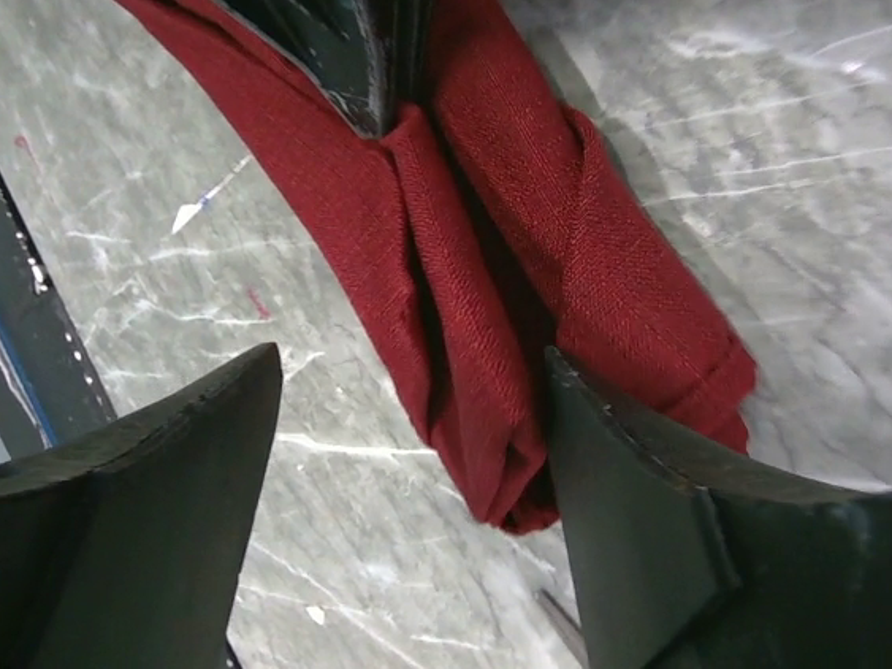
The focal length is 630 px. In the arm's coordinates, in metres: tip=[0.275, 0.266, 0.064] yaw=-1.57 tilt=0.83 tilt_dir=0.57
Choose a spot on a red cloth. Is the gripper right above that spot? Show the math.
Red cloth: pixel (503, 248)
Where the gripper would land: (497, 315)
Gap right in the image ≈ 0.008 m
Gap up in the image ≈ 0.023 m
Image right, in the arm's axes = (cos(yaw), sin(yaw)) = (cos(-1.57), sin(-1.57)) = (0.001, -1.000)
Image up, in the arm's axes = (-sin(yaw), cos(yaw)) = (1.000, 0.001)
Move = gap right × image right + gap up × image up = 0.008 × (0.001, -1.000) + 0.023 × (1.000, 0.001) = (0.023, -0.008) m
Goal = tip + move = (0.275, 0.266) + (0.023, -0.008) = (0.298, 0.258) m
Distance to move = √(0.023² + (-0.008)²) = 0.024 m
Lined up (within 0.02 m)? 0.024 ≥ 0.02, so no
